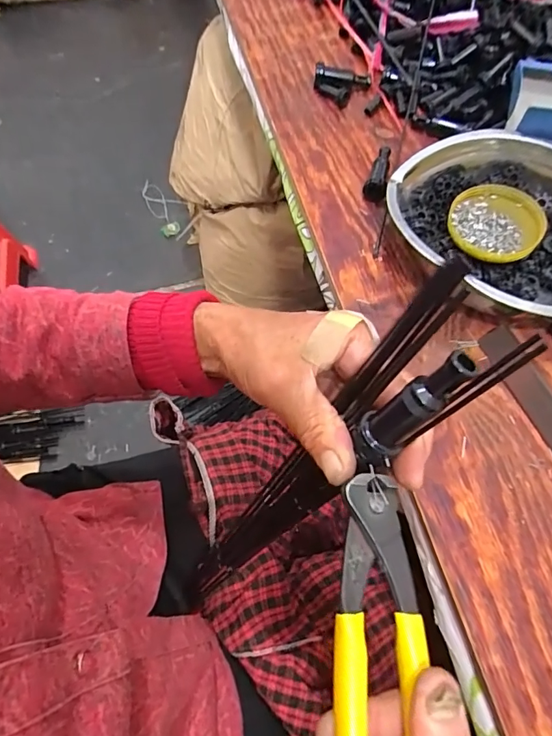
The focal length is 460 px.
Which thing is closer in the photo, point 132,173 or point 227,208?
point 227,208

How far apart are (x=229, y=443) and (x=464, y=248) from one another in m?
0.339

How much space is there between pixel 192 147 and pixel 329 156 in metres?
0.613

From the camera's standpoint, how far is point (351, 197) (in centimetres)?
49.1

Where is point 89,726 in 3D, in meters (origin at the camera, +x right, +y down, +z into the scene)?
(-0.091, 0.174, 0.226)

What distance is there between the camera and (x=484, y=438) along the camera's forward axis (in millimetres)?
382

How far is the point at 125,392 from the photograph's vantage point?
324 mm

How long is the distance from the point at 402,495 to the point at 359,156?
1.227ft

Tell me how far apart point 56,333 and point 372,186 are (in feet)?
1.111

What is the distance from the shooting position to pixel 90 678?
24.2 centimetres

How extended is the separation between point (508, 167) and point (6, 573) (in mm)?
519

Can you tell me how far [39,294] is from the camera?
1.026ft

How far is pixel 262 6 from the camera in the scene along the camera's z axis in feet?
2.090

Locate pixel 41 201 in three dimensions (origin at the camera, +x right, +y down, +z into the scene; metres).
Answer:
(-0.844, -0.602, 1.670)

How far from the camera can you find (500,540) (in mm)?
349

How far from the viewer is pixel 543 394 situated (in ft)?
1.269

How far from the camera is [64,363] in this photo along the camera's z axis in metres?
0.305

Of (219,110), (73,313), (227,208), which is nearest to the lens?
(73,313)

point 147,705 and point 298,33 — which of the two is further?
point 298,33

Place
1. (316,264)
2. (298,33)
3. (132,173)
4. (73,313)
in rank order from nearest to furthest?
(73,313) < (316,264) < (298,33) < (132,173)

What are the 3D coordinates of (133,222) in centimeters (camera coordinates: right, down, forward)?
(-53.5, -54.7, 173.9)

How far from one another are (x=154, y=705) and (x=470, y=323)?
39.6 cm

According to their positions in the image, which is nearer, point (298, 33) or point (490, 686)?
point (490, 686)
